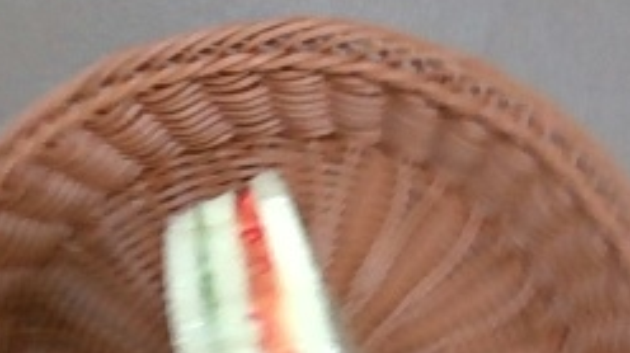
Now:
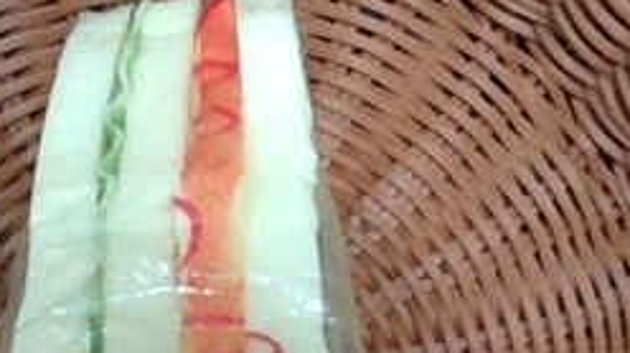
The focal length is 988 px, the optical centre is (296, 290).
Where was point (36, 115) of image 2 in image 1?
[154, 279]
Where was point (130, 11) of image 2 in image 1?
[196, 211]
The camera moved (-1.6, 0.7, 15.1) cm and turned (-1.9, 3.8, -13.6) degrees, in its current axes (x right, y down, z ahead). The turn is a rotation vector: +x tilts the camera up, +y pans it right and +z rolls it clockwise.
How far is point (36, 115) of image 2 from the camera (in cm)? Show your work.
Same point in image 1: (154, 279)
Lens distortion: small
With the camera's turn undone = (154, 279) rotated by (1.9, -3.8, 13.6) degrees = (97, 205)
Parallax in y = 205 - 115 = 90 px
Pixels from centre = 205 - 290 = -85 px
Depth = (focal length * move down - pixels from centre * move ahead) / parallax = (988 * 0.7 - (-85) * 15.1) / 90 = (691.6 - (-1283.5)) / 90 = 1975.1 / 90 = 21.9 cm
